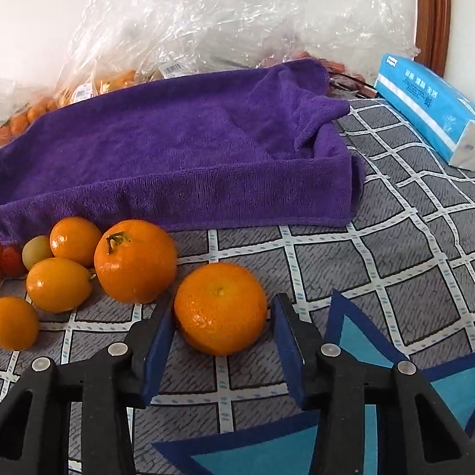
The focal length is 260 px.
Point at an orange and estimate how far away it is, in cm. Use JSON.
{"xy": [220, 303], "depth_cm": 10.0}
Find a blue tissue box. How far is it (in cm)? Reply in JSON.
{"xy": [429, 104], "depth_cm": 17.4}
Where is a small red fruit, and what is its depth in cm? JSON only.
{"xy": [10, 255], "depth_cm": 14.1}
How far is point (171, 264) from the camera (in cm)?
12.4
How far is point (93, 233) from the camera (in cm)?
14.3
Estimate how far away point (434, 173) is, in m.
0.159
